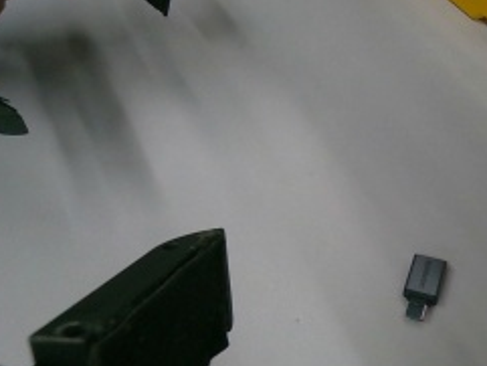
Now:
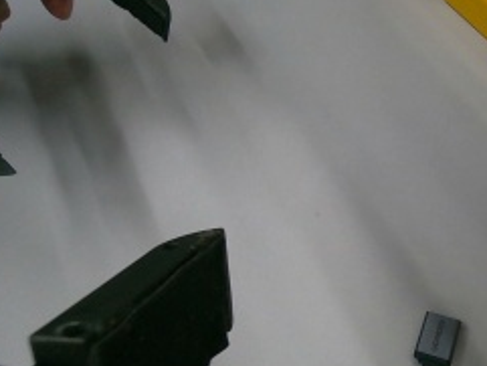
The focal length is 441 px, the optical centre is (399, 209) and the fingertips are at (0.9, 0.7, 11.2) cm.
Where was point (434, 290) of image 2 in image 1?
[421, 237]
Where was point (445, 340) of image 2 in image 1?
[432, 278]
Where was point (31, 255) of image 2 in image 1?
[36, 220]
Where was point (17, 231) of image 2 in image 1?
[22, 197]
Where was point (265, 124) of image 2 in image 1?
[260, 98]
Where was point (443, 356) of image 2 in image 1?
[430, 292]
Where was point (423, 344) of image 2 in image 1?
[412, 283]
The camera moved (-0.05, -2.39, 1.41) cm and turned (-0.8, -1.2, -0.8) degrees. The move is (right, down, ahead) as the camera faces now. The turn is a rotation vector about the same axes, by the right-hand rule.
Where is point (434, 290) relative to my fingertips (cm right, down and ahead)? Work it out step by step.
Match in image 1: (421, 237)
Lens distortion: small
Corrected for the turn = (421, 237) rotated by (0.8, 1.2, 0.8) degrees = (430, 231)
Shift in y = 231 − 290 = -59 px
Pixels from centre = 231 − 209 = 22 px
Depth = (focal length × move down − pixels from centre × move ahead) ÷ shift = (441 × (-2.39) − 22 × 1.41) ÷ (-59) = (-1053.99 − 31.02) ÷ (-59) = -1085.01 ÷ (-59) = 18.4 cm
Right of the camera = (x − centre x) × depth ÷ focal length = (434 − 399) × 18.4 ÷ 441 = 1.5 cm
Down from the camera = (y − centre y) × depth ÷ focal length = (290 − 209) × 18.4 ÷ 441 = 3.4 cm
Offset = (right, down, depth) − fingertips = (1.5, 3.4, 18.4) − (0.9, 0.7, 11.2) = (0.6, 2.7, 7.2) cm
Between the fingers? no
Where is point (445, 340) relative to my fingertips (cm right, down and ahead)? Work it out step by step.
Match in image 1: (432, 278)
Lens distortion: small
Corrected for the turn = (432, 278) rotated by (0.8, 1.2, 0.8) degrees = (440, 272)
Shift in y = 272 − 340 = -68 px
Pixels from centre = 272 − 209 = 63 px
Depth = (focal length × move down − pixels from centre × move ahead) ÷ shift = (441 × (-2.39) − 63 × 1.41) ÷ (-68) = (-1053.99 − 88.83) ÷ (-68) = -1142.82 ÷ (-68) = 16.8 cm
Right of the camera = (x − centre x) × depth ÷ focal length = (445 − 399) × 16.8 ÷ 441 = 1.8 cm
Down from the camera = (y − centre y) × depth ÷ focal length = (340 − 209) × 16.8 ÷ 441 = 5.0 cm
Offset = (right, down, depth) − fingertips = (1.8, 5.0, 16.8) − (0.9, 0.7, 11.2) = (0.9, 4.3, 5.6) cm
Between the fingers? no
